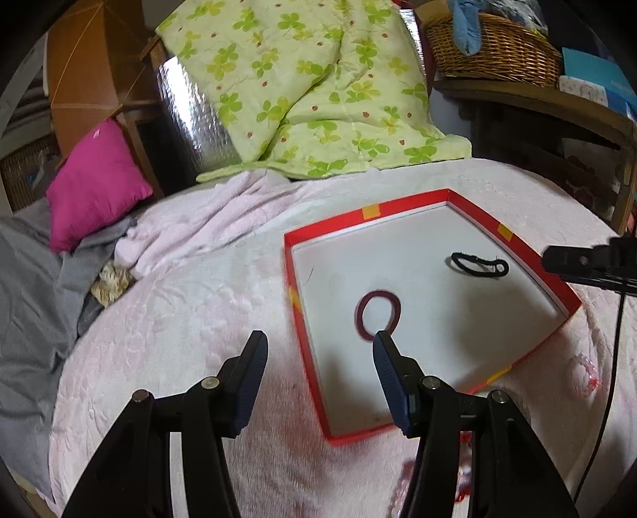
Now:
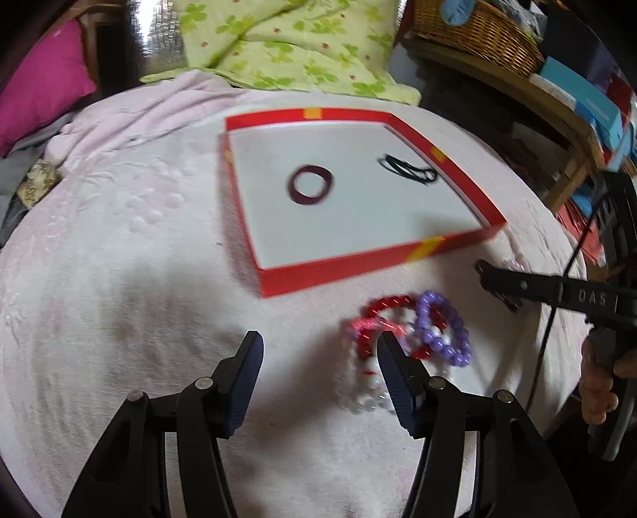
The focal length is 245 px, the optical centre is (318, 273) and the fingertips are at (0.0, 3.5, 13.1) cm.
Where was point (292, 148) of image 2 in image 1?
[355, 262]
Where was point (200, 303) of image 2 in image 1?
[277, 447]
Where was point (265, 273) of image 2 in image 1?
[336, 441]
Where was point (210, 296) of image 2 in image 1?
[285, 441]
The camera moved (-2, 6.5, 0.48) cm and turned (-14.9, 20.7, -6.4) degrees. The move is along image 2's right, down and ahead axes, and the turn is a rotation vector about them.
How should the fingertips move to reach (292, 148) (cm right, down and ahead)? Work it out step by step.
In image 1: (355, 262)
Lens distortion: too large to triangulate
Estimated depth ≈ 26.3 cm
Right of the camera ≈ -3.1 cm
Down from the camera ≈ -14.9 cm
From the fingertips = (right, down, depth) - fingertips = (-3.1, -14.9, 26.3) - (0.0, 3.5, 13.1) = (-3.1, -18.4, 13.2) cm
Would the fingertips close on that exact spot? no
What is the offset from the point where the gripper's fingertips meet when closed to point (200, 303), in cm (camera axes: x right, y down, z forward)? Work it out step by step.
In image 1: (277, 447)
Lens distortion: too large to triangulate
Estimated depth ≈ 15.1 cm
Right of the camera ≈ -7.9 cm
Down from the camera ≈ 2.0 cm
From the fingertips = (right, down, depth) - fingertips = (-7.9, 2.0, 15.1) - (0.0, 3.5, 13.1) = (-7.9, -1.5, 2.0) cm
Would the fingertips close on that exact spot? no
